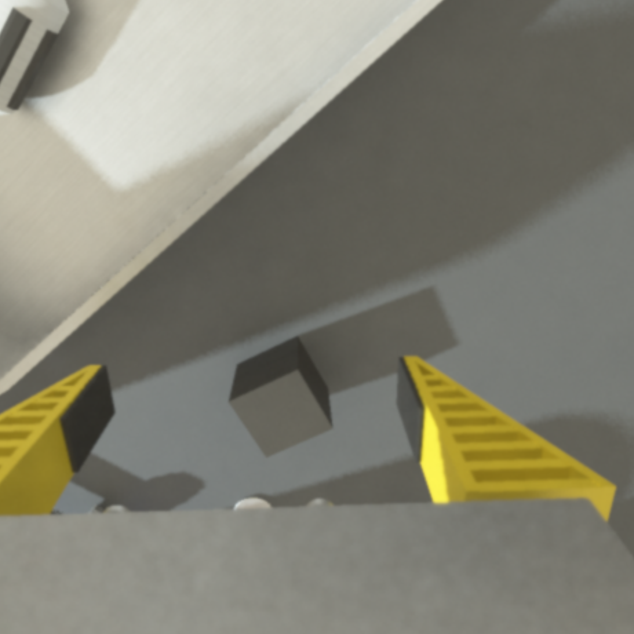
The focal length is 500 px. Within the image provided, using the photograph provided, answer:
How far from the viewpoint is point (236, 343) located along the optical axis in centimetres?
21.4

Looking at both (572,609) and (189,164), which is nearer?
(572,609)

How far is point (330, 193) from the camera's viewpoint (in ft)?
0.624

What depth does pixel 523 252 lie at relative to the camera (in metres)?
0.203

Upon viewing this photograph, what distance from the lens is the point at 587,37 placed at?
6.80 inches

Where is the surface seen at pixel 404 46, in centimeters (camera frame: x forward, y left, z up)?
(17.1, -3.0, 9.3)

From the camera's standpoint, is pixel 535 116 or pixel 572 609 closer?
pixel 572 609

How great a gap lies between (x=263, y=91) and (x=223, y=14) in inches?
1.03

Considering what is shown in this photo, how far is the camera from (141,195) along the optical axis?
18.5 cm

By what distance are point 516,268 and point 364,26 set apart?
10.8 centimetres

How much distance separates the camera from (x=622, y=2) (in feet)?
0.554

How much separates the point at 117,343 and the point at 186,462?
6.7 centimetres

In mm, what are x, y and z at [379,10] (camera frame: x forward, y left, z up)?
(164, -21, 101)

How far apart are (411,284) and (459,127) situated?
2.45 inches

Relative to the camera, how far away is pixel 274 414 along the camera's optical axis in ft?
0.634

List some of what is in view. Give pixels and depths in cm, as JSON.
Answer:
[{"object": "screwdriver", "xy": [11, 32], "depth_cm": 14.5}, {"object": "block", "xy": [281, 397], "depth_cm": 19.0}, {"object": "tray", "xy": [137, 108], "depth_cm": 17.3}]

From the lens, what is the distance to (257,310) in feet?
0.683
